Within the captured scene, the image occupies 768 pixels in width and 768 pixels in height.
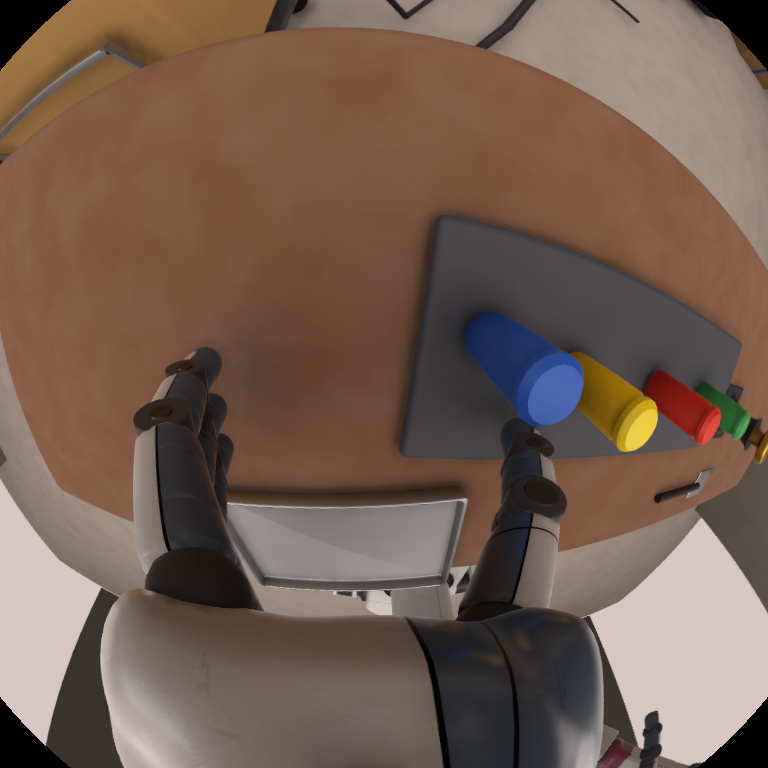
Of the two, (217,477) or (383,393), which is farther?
(383,393)

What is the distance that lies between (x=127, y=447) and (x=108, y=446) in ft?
0.091

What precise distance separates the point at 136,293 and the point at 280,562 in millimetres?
240

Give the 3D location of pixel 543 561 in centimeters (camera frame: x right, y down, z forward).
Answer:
(4.1, 4.6, 6.0)

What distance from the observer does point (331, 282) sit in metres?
0.132

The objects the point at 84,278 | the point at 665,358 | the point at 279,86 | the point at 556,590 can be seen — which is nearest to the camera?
the point at 279,86

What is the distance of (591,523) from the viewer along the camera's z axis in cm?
23.7

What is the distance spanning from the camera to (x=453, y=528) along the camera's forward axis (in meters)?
0.205

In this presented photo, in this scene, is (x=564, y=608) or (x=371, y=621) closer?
(x=371, y=621)

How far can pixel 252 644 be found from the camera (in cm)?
2.2

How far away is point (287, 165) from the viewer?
0.106m

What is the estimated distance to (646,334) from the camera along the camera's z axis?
0.451 ft

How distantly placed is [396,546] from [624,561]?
3.744 m

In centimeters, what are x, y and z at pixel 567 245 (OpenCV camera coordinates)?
(9.7, -7.3, 12.5)

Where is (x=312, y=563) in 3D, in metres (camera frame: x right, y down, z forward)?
(-0.063, 0.158, 0.225)

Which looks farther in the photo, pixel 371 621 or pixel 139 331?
pixel 139 331

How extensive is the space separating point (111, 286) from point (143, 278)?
0.098 ft

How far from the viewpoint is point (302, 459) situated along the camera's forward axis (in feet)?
0.575

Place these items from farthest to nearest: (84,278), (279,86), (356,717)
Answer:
(84,278) → (279,86) → (356,717)

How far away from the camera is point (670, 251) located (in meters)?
0.122

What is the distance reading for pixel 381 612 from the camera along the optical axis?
0.788 m

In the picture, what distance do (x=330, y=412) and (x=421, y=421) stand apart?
0.050 m

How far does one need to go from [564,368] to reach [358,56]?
6.50 inches
